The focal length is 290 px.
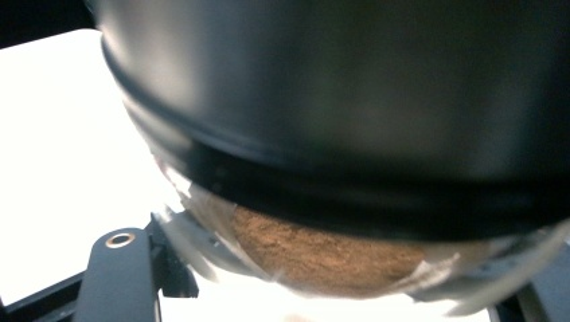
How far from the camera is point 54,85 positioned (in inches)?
17.87

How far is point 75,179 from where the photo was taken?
0.312 m

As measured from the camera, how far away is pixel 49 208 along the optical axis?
0.918 ft

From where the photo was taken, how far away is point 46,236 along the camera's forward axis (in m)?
0.258

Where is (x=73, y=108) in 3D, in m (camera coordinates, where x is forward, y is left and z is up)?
(0.414, 0.302, 0.076)

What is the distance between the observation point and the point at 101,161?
341mm

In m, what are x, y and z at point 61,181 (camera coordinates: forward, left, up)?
(0.307, 0.236, -0.022)

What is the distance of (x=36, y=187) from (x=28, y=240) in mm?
69

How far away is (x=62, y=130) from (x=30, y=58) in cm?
26.0

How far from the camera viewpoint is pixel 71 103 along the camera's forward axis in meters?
0.422

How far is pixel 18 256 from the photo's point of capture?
241 mm

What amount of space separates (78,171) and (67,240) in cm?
9.4

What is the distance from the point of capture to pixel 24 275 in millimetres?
231

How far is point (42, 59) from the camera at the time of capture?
51.4 cm

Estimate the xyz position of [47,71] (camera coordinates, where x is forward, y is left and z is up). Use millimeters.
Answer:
(483, 394, 149)
